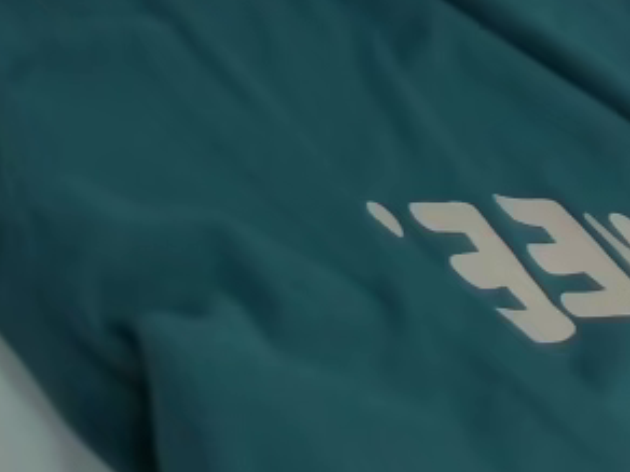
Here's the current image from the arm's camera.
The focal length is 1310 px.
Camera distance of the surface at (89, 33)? Approximately 34.0 centimetres.
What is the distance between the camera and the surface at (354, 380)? Approximately 27.4 centimetres.
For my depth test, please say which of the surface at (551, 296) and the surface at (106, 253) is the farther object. The surface at (551, 296).
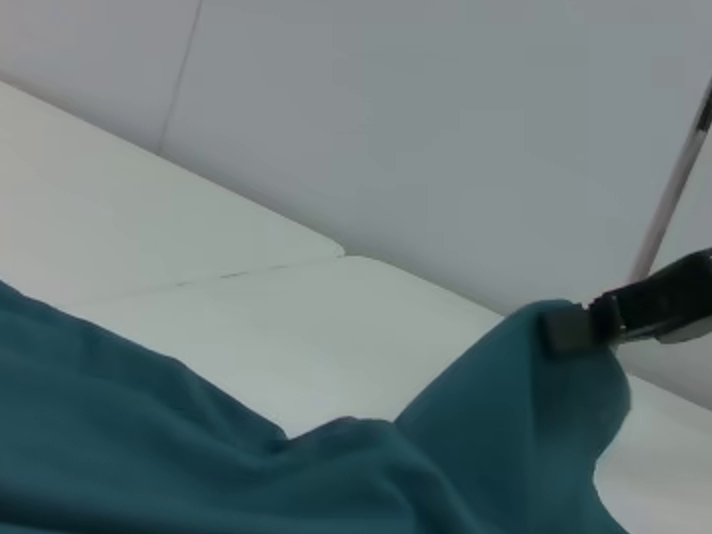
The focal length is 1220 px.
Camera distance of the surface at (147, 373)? Approximately 52.4 centimetres.
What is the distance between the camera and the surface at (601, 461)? Approximately 63.6 centimetres.
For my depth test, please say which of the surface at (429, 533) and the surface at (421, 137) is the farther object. The surface at (421, 137).
